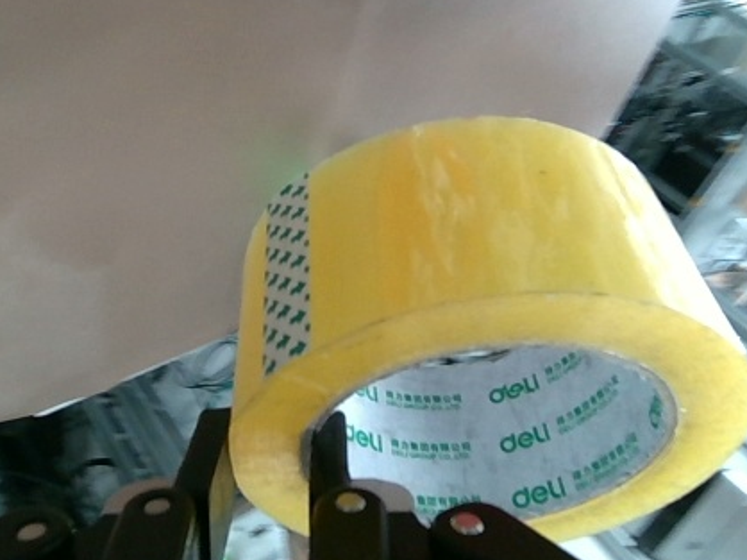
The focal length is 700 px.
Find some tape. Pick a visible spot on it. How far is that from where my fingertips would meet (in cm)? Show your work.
Where the fingertips would meet: pixel (273, 448), depth ≈ 16.4 cm
Tape: pixel (483, 287), depth ≈ 11.0 cm
Forward = object depth - fingertip depth = 11.0 - 16.4 = -5.4 cm
Right of the fingertips ≈ 3.7 cm
Down from the fingertips ≈ -4.6 cm
Straight-line distance = √(forward² + right² + down²) = √((-5.4)² + 3.7² + (-4.6)²) = 8.0 cm
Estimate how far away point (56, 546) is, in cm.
10.8
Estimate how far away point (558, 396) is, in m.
0.180
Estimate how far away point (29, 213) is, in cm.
61.1
